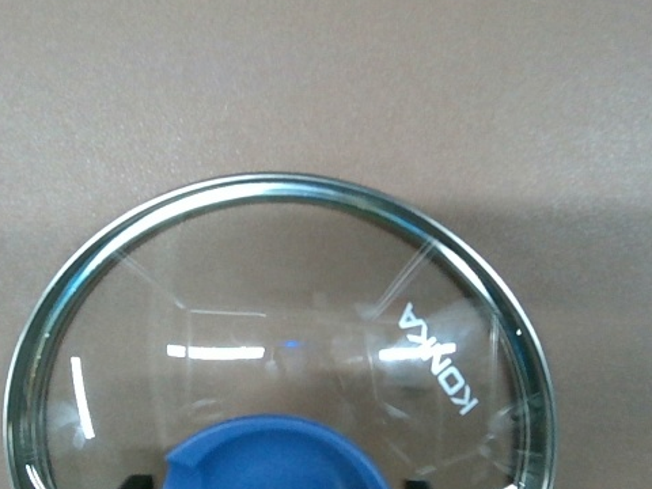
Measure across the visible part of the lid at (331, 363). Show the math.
Actual size ≈ 16.6 cm
Endpoints: (18, 347), (547, 374)
Size in pixels = sqrt((547 - 18)^2 + (374 - 347)^2) = 530 px
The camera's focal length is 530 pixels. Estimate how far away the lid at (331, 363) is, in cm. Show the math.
Depth = focal length * actual size / size in pixels = 530 * 16.6 / 530 = 16.6 cm
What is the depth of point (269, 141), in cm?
15.5
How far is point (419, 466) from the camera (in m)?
0.17
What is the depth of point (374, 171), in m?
0.16
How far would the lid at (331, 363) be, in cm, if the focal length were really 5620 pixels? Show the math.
Depth = focal length * actual size / size in pixels = 5620 * 16.6 / 530 = 176.0 cm
